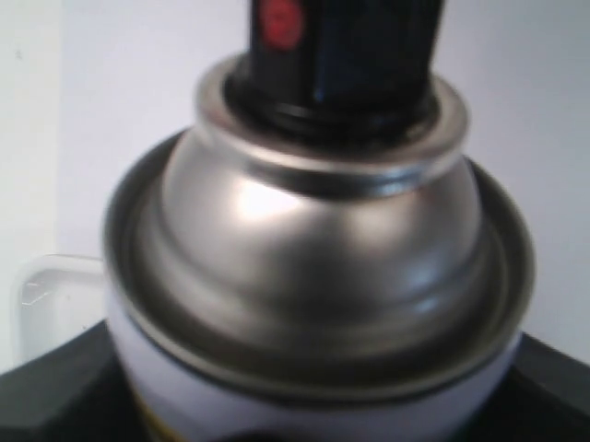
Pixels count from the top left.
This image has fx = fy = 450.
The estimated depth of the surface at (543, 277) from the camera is 16 centimeters.
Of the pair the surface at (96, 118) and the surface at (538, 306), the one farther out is the surface at (96, 118).
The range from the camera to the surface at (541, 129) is 15 centimeters.
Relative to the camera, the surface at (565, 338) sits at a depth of 17 centimeters.
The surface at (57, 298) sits 22 centimeters from the camera.
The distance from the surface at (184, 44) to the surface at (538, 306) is 17 centimeters.
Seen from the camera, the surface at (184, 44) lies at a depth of 18 centimeters.
